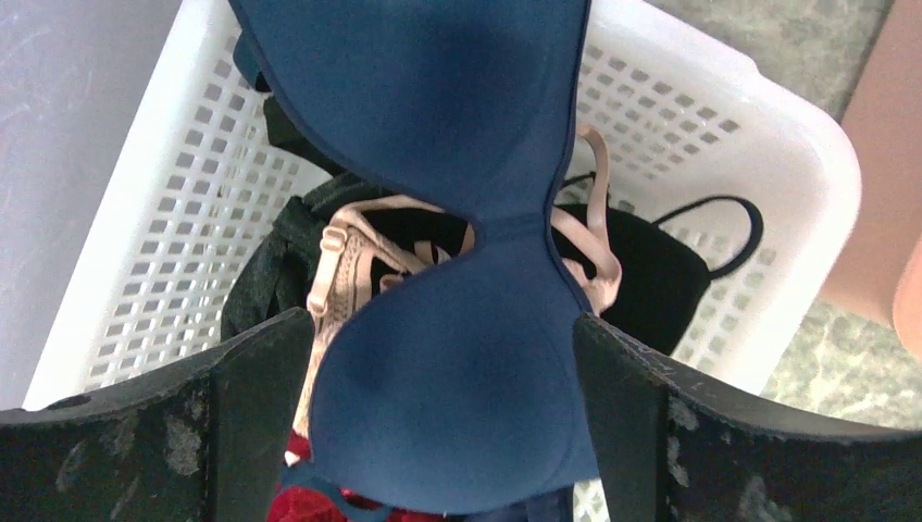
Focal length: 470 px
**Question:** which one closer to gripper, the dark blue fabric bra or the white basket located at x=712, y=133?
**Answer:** Closer one's the dark blue fabric bra.

